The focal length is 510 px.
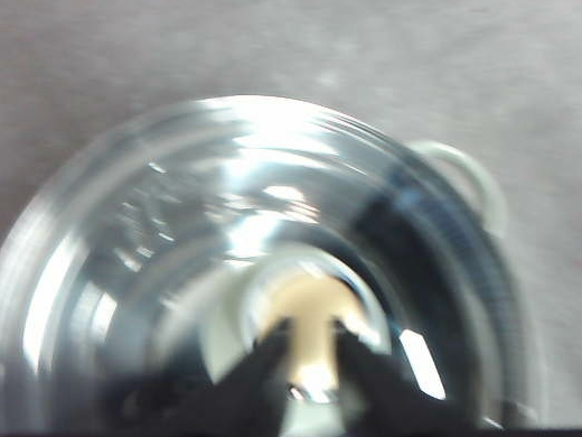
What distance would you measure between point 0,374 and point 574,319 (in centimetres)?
40.5

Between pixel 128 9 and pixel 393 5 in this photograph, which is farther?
pixel 393 5

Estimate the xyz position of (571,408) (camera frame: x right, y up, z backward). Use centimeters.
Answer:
(21.8, -14.8, -38.6)

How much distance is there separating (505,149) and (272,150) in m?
0.271

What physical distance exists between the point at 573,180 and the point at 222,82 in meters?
0.323

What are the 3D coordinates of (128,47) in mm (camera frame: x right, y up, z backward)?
(-130, 136, -417)

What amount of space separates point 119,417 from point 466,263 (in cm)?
19.0

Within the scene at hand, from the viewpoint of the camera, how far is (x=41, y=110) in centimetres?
38.9

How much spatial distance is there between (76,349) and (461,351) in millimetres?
189

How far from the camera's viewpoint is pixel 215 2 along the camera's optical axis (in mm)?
446

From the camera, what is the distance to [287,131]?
26.8cm

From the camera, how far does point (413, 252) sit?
0.903ft

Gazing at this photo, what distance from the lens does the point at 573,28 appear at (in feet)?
1.687

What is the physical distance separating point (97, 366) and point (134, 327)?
0.085 feet

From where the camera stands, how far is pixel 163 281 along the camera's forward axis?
10.85 inches

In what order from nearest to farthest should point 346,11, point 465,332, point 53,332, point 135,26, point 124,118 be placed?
point 53,332, point 465,332, point 124,118, point 135,26, point 346,11

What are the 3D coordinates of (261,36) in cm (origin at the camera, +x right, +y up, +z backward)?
(-2.5, 15.6, -44.3)

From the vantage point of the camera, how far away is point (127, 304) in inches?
10.38

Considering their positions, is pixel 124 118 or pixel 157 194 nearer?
pixel 157 194

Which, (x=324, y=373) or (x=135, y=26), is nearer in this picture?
(x=324, y=373)

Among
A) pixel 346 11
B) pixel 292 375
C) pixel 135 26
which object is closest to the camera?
pixel 292 375

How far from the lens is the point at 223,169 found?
0.270 m

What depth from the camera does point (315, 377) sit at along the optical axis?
0.136m
